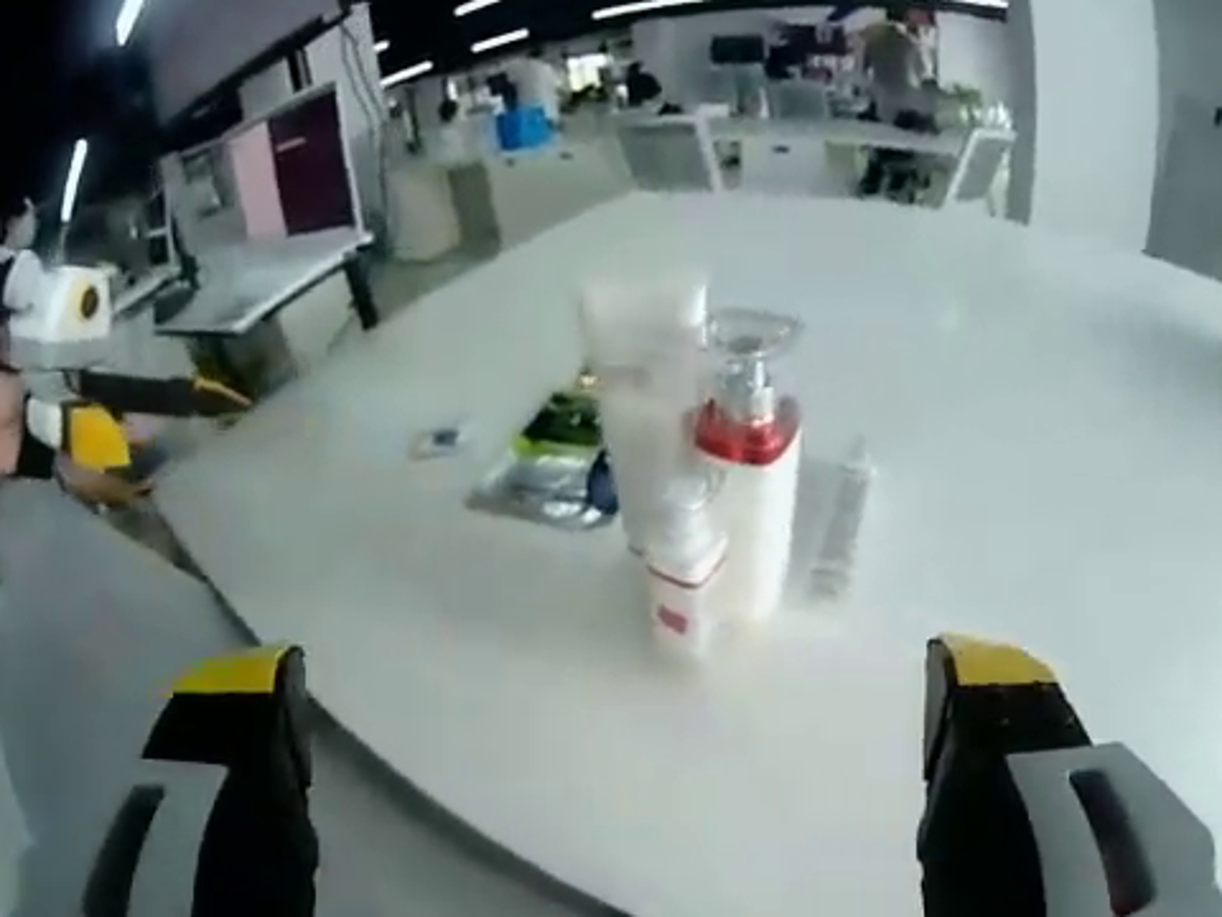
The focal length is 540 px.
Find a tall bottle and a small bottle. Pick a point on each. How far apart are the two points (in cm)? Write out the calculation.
Tall bottle: at (749, 426), depth ≈ 20.4 cm
Small bottle: at (686, 551), depth ≈ 20.1 cm
Difference in the image plane ≈ 5.4 cm
Depth difference = 20.4 - 20.1 = 0.3 cm
Straight-line distance = √(difference in the image plane² + depth difference²) = √(5.4² + 0.3²) = 5.4 cm
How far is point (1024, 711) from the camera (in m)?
0.061
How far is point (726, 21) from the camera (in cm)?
378.4
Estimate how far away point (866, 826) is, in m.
0.164
